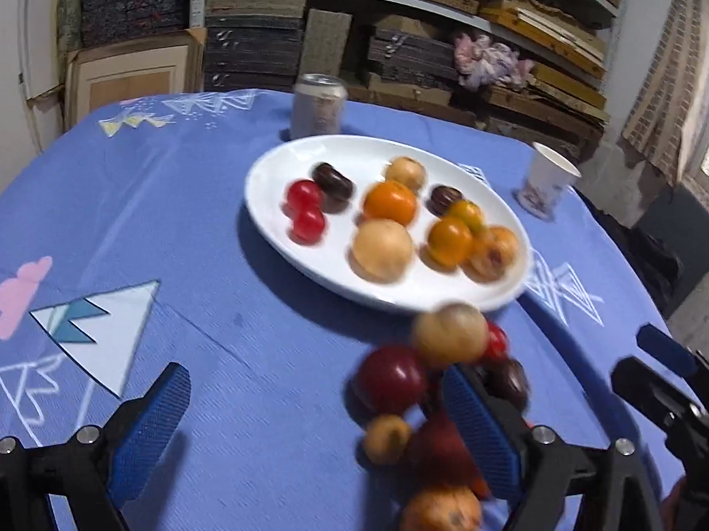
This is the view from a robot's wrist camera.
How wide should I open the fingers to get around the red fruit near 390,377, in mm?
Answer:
36 mm
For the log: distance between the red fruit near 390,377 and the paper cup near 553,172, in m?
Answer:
0.354 m
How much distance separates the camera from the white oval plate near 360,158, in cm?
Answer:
34.9 cm
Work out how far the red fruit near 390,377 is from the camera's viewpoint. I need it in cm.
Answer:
15.5 cm
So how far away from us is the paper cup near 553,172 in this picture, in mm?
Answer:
314 mm
